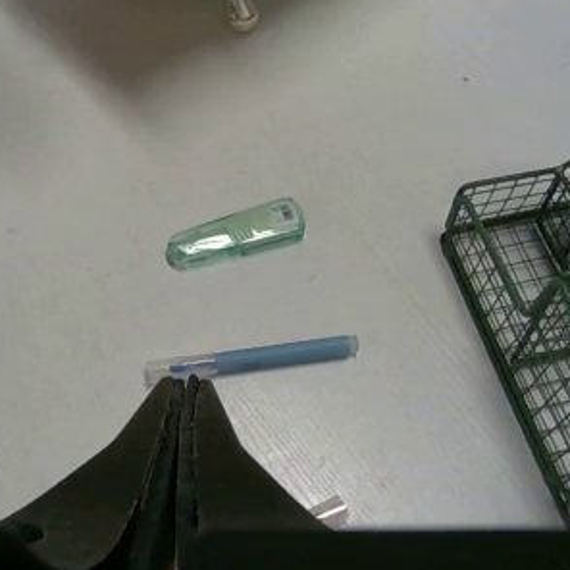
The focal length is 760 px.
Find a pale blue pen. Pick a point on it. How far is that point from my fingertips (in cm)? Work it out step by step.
Where the fingertips would meet: at (186, 398), depth: about 14.9 cm
Pale blue pen: at (343, 345), depth: about 42.4 cm
Forward = object depth - fingertip depth = 42.4 - 14.9 = 27.5 cm
Right of the fingertips: about 7.7 cm
Down from the fingertips: about 0.1 cm
Straight-line distance = sqrt(forward^2 + right^2 + down^2) = sqrt(27.5^2 + 7.7^2 + 0.1^2) = 28.6 cm
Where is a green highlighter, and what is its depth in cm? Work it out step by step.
Pixel: (276, 224)
Edges: (165, 254), (303, 216)
Size in pixels = sqrt((303 - 165)^2 + (254 - 216)^2) = 143 px
Actual size: about 8.7 cm
Distance from the camera = focal length * actual size / size in pixels = 760 * 8.7 / 143 = 46.2 cm
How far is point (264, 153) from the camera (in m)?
0.500
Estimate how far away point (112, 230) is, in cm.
47.0
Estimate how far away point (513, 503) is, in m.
0.388
